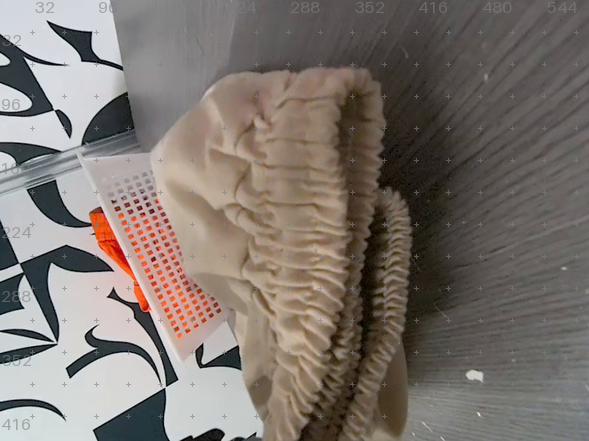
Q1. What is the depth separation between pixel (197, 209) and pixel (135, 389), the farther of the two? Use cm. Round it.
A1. 70 cm

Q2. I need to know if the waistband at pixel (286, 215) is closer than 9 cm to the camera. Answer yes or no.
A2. no

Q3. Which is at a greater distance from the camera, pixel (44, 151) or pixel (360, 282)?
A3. pixel (44, 151)

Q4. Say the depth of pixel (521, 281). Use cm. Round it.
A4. 13 cm

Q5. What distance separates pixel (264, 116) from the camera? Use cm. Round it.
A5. 14 cm

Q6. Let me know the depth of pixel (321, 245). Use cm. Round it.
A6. 13 cm

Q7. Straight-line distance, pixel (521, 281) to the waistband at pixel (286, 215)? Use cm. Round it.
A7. 8 cm

